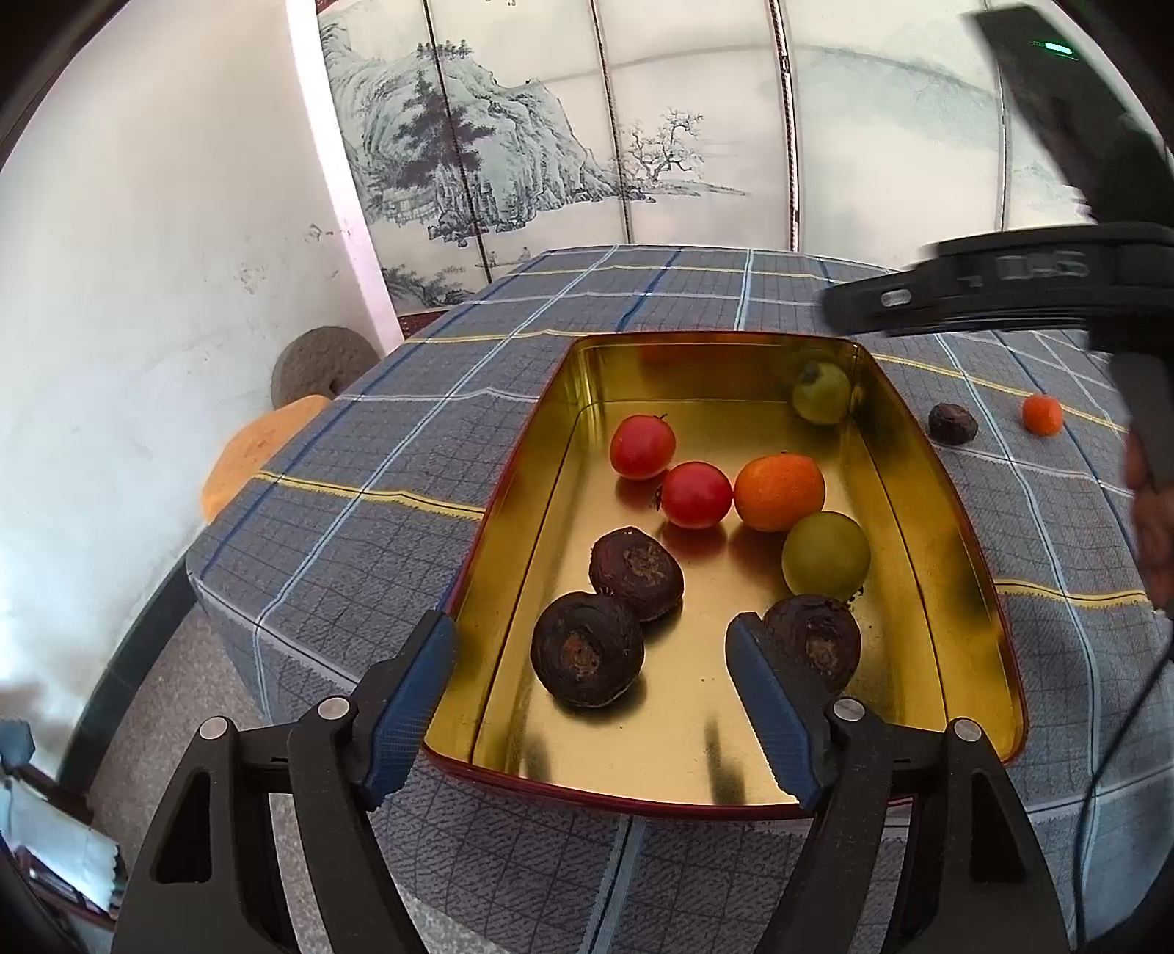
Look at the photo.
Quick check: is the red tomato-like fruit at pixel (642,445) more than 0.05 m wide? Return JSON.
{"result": false}
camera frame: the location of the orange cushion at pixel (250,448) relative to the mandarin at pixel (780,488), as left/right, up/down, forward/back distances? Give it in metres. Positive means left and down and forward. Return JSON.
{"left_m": 0.736, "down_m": -0.091, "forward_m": 0.526}
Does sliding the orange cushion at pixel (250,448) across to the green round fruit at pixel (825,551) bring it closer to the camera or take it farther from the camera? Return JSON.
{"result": "closer"}
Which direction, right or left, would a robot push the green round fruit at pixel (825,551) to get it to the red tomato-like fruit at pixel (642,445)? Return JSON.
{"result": "left"}
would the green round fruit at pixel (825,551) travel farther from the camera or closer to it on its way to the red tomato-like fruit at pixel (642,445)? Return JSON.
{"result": "farther"}
